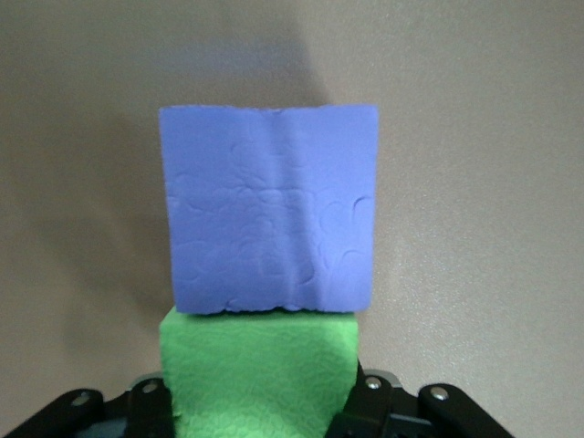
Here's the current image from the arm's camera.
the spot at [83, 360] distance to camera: 179 mm
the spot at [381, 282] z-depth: 165 mm
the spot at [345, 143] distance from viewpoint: 97 mm
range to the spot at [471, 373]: 169 mm
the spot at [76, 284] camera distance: 173 mm
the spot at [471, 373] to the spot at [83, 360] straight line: 194 mm
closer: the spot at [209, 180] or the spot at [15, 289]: the spot at [209, 180]
